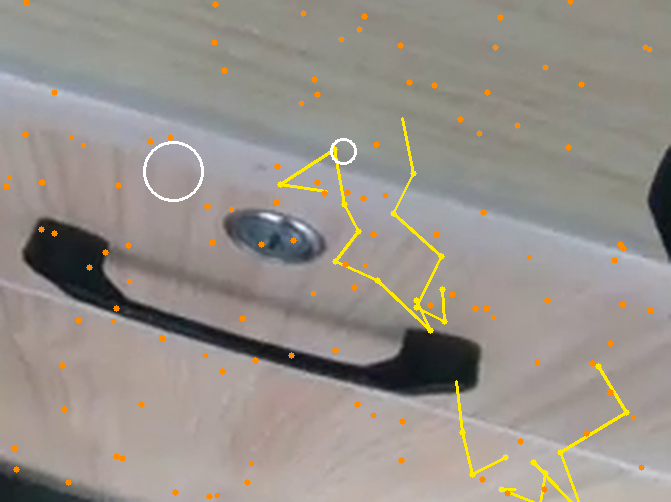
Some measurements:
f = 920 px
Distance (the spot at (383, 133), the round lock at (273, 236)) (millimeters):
46
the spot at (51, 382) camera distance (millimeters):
480
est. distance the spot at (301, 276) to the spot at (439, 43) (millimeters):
76
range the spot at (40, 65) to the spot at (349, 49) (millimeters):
68
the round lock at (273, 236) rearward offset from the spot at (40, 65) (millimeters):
46
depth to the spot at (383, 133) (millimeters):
202
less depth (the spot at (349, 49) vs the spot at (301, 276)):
spot at (349, 49)
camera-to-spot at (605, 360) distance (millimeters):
274
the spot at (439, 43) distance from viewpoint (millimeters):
213
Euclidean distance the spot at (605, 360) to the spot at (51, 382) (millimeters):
311
